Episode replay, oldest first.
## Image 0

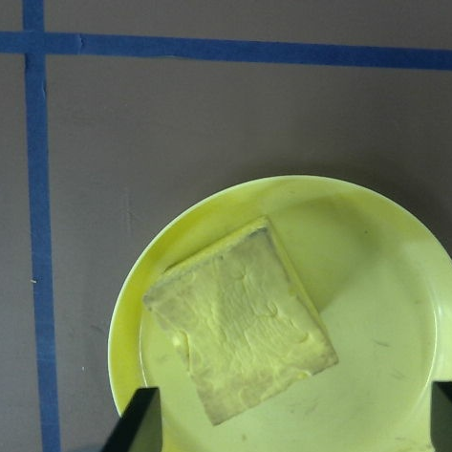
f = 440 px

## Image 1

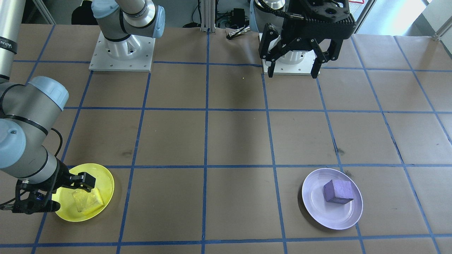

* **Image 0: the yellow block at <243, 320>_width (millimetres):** 55
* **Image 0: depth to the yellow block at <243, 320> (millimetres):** 175
